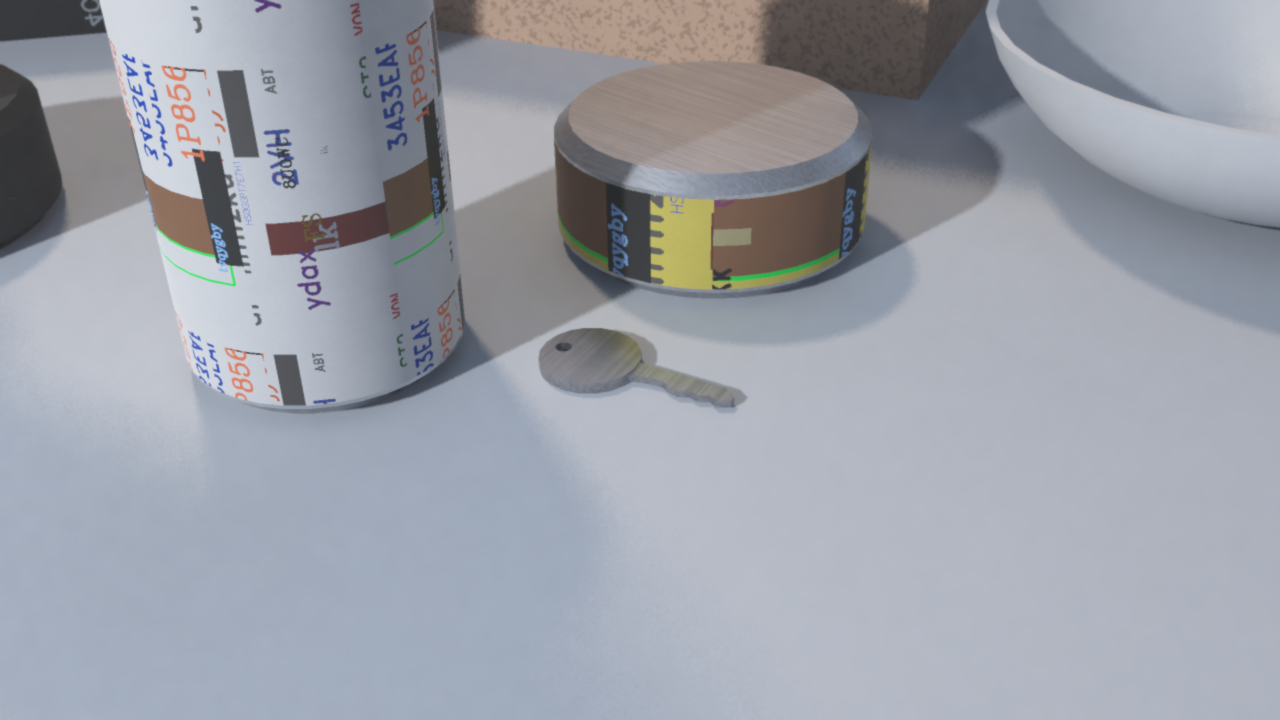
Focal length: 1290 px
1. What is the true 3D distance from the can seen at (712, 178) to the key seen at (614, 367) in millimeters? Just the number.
53
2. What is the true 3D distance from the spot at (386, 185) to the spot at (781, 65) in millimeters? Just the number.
225
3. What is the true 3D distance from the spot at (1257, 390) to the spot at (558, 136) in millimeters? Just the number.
181
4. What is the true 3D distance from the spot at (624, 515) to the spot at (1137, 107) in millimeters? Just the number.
170
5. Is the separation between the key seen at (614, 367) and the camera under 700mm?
Yep.
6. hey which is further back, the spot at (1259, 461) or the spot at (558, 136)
spot at (558, 136)
